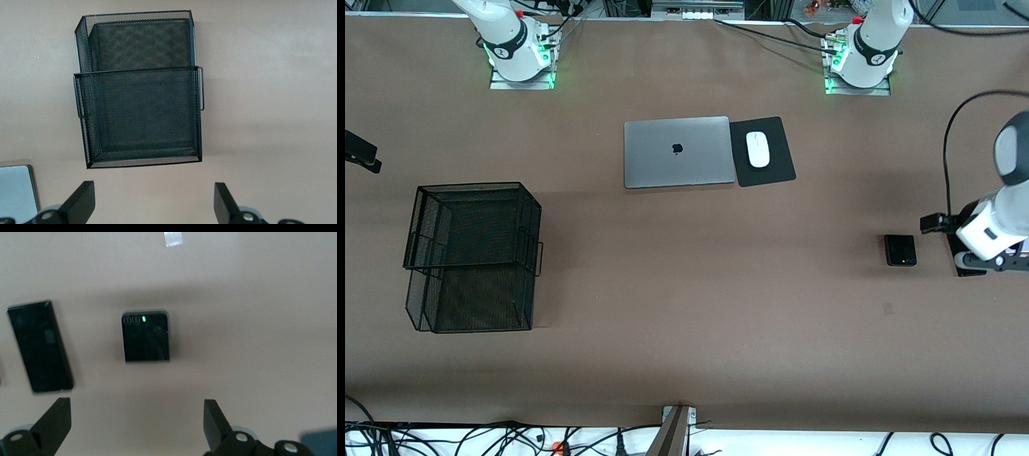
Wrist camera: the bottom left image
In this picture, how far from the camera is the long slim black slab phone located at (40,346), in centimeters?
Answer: 36.8 cm
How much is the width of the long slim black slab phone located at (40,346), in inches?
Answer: 2.9 in
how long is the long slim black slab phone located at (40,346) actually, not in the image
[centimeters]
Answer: 15.3 cm
